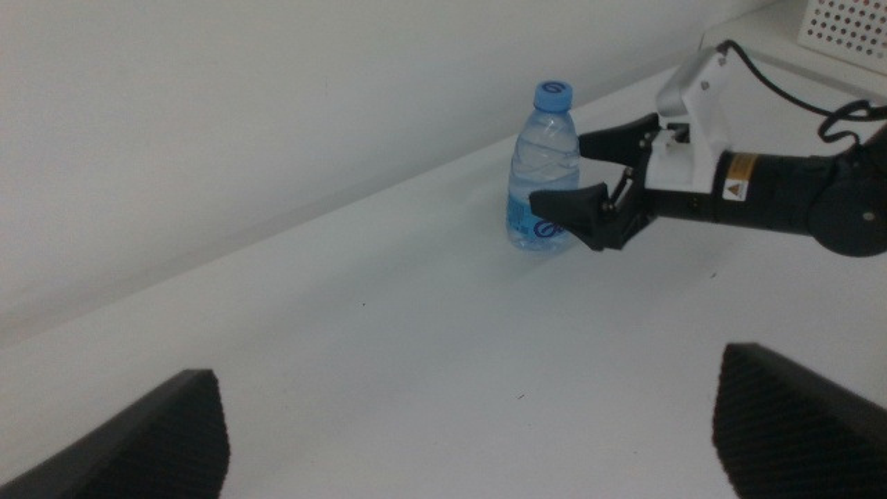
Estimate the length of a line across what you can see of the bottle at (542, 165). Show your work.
True size ≈ 6.2 cm
Endpoints: (511, 161), (578, 170)
Size in the image = √((578 - 511)² + (170 - 161)²) = 68 px
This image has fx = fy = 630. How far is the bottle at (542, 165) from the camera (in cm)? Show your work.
Distance from the camera = focal length · true size / size in the image = 630 · 6.2 / 68 = 57.4 cm
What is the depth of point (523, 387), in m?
0.51
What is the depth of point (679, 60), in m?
0.95
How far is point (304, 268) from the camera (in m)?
0.61
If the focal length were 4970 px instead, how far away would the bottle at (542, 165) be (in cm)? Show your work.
Distance from the camera = focal length · true size / size in the image = 4970 · 6.2 / 68 = 453.1 cm
